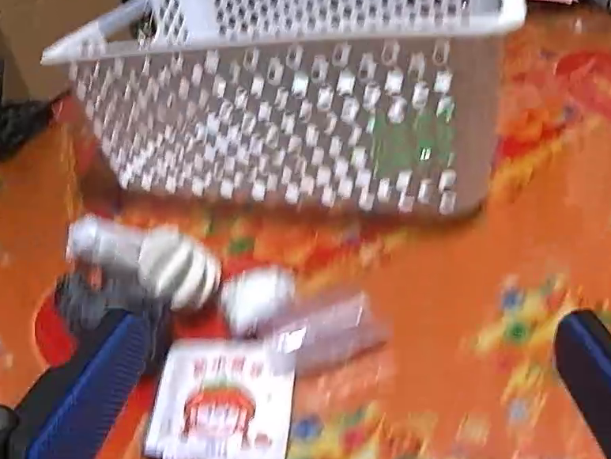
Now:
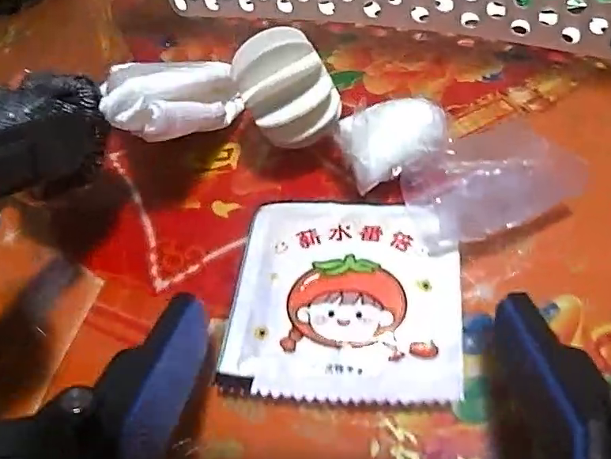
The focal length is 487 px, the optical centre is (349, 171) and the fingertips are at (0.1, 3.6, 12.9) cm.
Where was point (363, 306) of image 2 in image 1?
[229, 409]
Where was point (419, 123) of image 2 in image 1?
[267, 291]
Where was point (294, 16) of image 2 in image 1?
[205, 195]
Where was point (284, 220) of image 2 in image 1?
[186, 355]
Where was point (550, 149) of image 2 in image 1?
[374, 299]
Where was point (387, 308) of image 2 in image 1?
[244, 411]
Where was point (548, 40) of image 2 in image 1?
[389, 207]
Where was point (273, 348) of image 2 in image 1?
[174, 439]
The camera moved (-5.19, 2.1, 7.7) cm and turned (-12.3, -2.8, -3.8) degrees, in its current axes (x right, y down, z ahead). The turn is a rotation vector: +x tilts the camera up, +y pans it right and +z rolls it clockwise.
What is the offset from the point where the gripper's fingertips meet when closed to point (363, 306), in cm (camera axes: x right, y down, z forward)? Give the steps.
Match in image 1: (229, 409)
Lens distortion: too large to triangulate
Depth: about 13.0 cm
Right of the camera = (x - centre x) * depth / focal length = (363 - 349) * 13.0 / 487 = 0.4 cm
Down from the camera = (y - centre y) * depth / focal length = (306 - 171) * 13.0 / 487 = 3.6 cm
From the fingertips = (right, down, depth) - fingertips = (0.4, 3.6, 13.0) - (0.1, 3.6, 12.9) = (0.3, 0.0, 0.1) cm
Between the fingers? yes
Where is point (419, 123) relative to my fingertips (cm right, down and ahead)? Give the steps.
Match in image 1: (267, 291)
Lens distortion: small
Corrected for the turn = (267, 291) rotated by (12.3, 2.8, 3.8) degrees = (289, 179)
Shift in x = 289 - 419 = -130 px
Pixels from centre = 289 - 349 = -60 px
Depth = (focal length * move right - pixels from centre * move ahead) / shift = (487 * (-5.19) - (-60) * 7.7) / (-130) = (-2527.53 - (-462)) / (-130) = -2065.53 / (-130) = 15.9 cm
Right of the camera = (x - centre x) * depth / focal length = (419 - 349) * 15.9 / 487 = 2.3 cm
Down from the camera = (y - centre y) * depth / focal length = (123 - 171) * 15.9 / 487 = -1.6 cm
From the fingertips = (right, down, depth) - fingertips = (2.3, -1.6, 15.9) - (0.1, 3.6, 12.9) = (2.2, -5.2, 3.0) cm
Between the fingers? no
